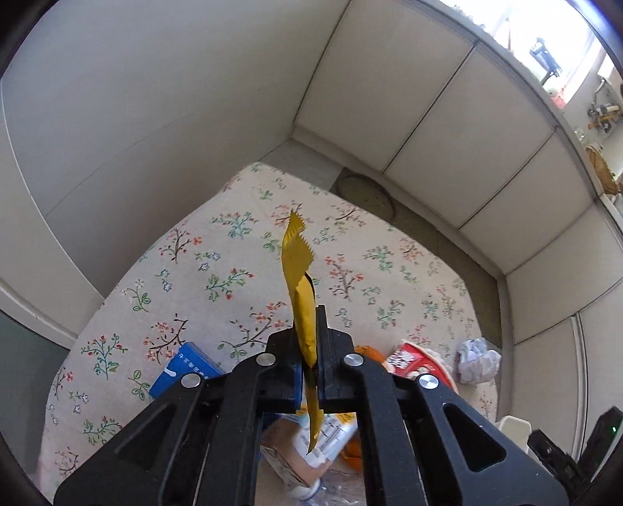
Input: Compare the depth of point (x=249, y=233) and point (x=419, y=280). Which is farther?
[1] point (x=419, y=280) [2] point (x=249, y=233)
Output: 1
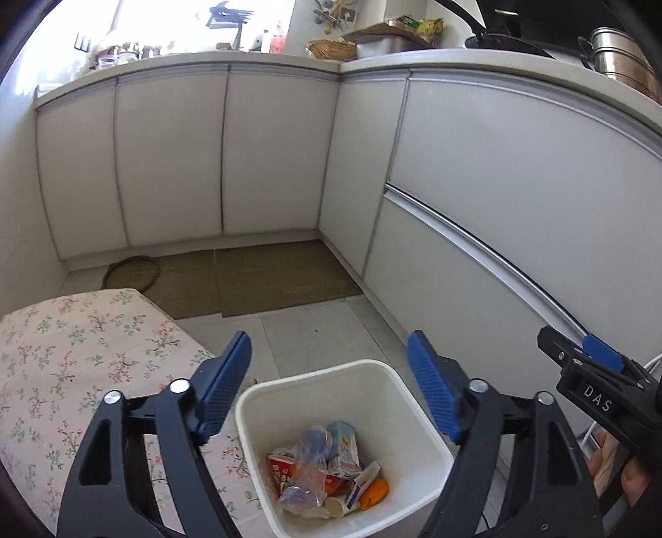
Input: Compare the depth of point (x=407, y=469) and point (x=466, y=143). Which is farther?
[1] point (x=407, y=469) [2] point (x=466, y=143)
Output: 2
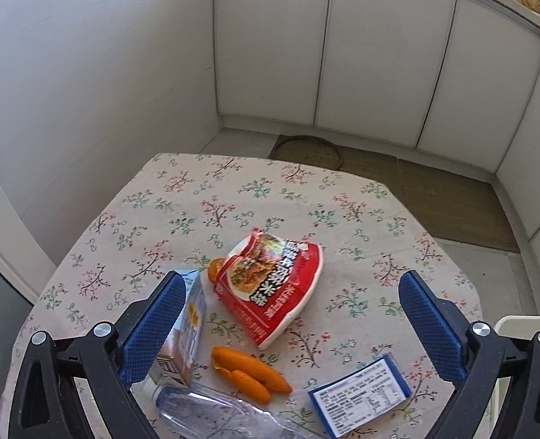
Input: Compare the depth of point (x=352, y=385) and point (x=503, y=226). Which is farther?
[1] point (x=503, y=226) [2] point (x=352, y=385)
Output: 1
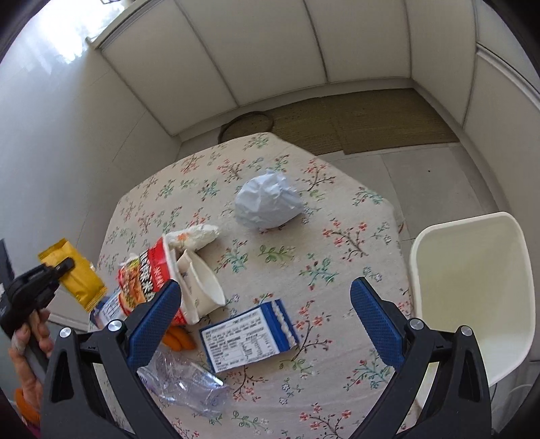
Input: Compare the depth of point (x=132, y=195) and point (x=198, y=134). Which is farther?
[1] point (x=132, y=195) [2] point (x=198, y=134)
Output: 2
